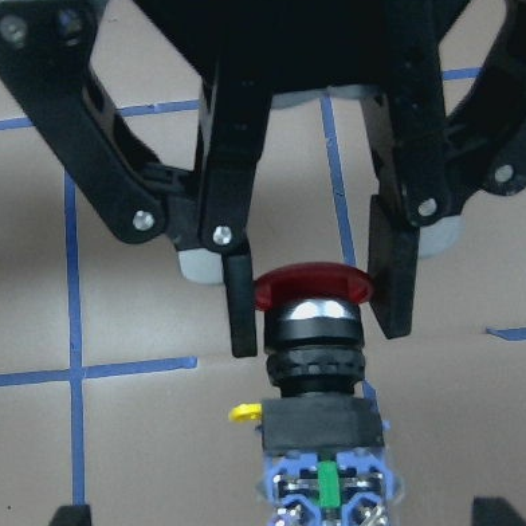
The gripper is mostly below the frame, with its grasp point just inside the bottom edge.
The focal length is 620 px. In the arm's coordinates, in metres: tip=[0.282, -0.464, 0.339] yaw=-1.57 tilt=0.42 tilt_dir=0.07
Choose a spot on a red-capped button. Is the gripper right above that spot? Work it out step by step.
Red-capped button: pixel (290, 283)
Spot straight below the gripper: (278, 515)
Gap right in the picture ≈ 0.006 m
Gap up in the picture ≈ 0.060 m
Picture right, in the arm's axes = (cos(yaw), sin(yaw)) = (cos(-1.57), sin(-1.57)) = (0.001, -1.000)
Picture up, in the arm's axes = (-sin(yaw), cos(yaw)) = (1.000, 0.001)
Move = gap right × picture right + gap up × picture up = 0.006 × (0.001, -1.000) + 0.060 × (1.000, 0.001) = (0.060, -0.006) m
Target = tip + move = (0.282, -0.464) + (0.060, -0.006) = (0.342, -0.470) m
Length of the move = √(0.060² + (-0.006)²) = 0.060 m
Lined up (within 0.02 m)? 0.060 ≥ 0.02, so no
